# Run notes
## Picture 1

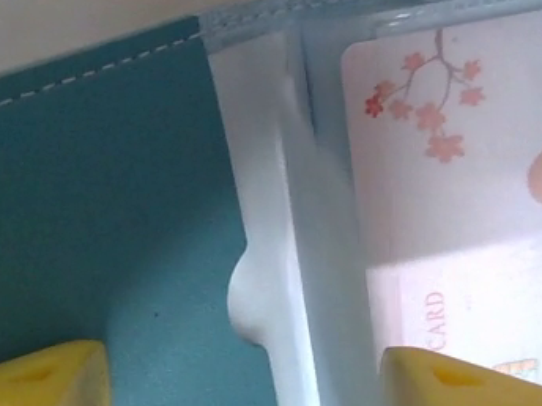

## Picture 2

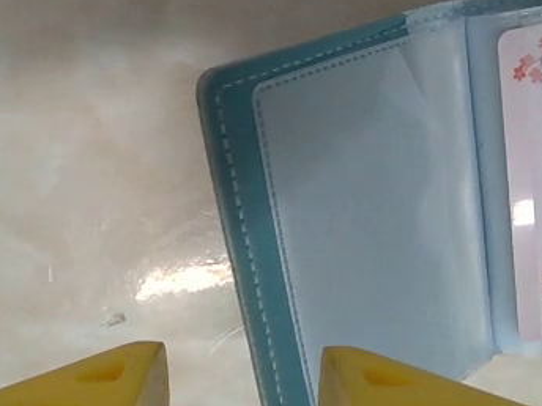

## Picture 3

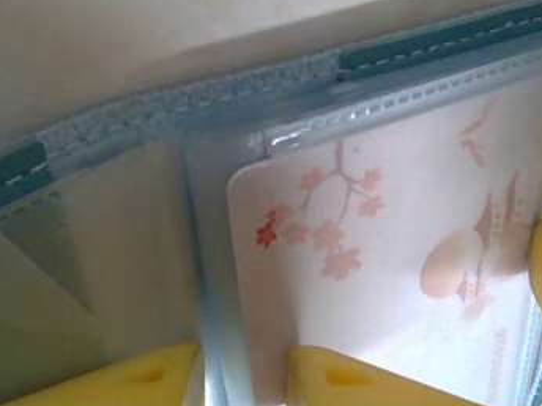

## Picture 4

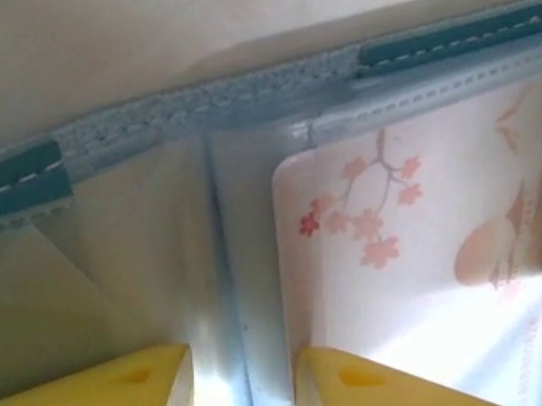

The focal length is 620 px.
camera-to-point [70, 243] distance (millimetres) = 77
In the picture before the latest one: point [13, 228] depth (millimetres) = 72
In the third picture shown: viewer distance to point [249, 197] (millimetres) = 79
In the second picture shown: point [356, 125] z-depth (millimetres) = 138
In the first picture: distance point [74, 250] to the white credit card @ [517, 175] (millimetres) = 74
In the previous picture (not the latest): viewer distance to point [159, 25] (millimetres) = 73
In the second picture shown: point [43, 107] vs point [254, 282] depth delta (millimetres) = 25
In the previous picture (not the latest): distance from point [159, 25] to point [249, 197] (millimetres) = 24
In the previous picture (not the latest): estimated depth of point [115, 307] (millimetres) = 82
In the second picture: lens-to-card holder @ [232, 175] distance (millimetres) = 122
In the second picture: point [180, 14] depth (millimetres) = 149
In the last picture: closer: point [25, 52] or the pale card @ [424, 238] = point [25, 52]
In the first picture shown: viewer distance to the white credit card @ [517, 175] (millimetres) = 108
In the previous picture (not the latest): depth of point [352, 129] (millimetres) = 82
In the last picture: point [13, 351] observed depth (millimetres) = 80
